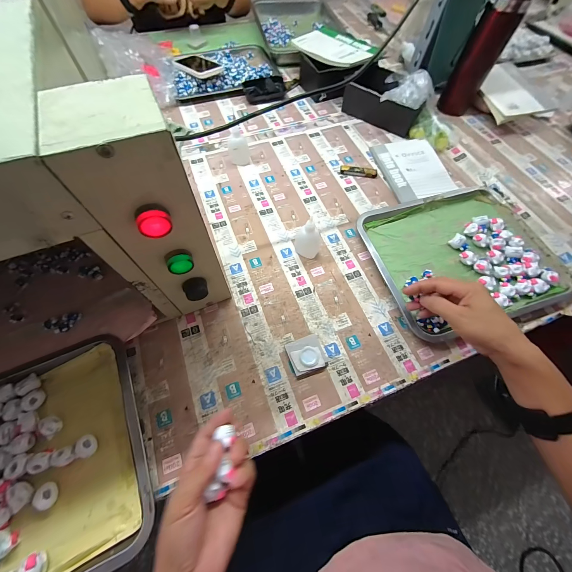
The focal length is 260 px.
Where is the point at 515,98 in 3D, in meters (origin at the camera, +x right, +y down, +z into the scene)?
(0.506, -0.414, 0.567)

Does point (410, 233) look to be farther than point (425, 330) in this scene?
Yes

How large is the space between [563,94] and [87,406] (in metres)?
1.210

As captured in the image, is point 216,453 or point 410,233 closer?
point 216,453

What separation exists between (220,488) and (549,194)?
745mm

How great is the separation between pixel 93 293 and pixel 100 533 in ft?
1.001

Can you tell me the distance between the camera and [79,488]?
31.7 cm

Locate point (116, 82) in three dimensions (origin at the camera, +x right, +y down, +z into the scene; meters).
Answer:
(-0.133, -0.159, 0.201)

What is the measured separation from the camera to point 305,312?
1.373 feet

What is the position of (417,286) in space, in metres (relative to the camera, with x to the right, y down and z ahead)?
(0.183, 0.001, 0.356)

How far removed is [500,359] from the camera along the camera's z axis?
0.307m

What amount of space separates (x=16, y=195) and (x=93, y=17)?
1033 millimetres

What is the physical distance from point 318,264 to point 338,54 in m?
0.555

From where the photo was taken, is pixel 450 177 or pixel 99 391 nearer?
pixel 99 391

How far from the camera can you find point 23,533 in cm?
29.4

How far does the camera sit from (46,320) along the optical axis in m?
0.383

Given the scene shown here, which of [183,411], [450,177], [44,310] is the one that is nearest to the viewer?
[183,411]

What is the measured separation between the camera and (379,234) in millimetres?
493

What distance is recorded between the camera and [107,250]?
9.55 inches

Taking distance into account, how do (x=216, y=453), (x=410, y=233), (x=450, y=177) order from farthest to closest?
(x=450, y=177) → (x=410, y=233) → (x=216, y=453)

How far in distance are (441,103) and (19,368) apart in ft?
3.213

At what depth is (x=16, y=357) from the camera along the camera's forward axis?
36.1 centimetres

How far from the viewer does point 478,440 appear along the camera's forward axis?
2.947 ft
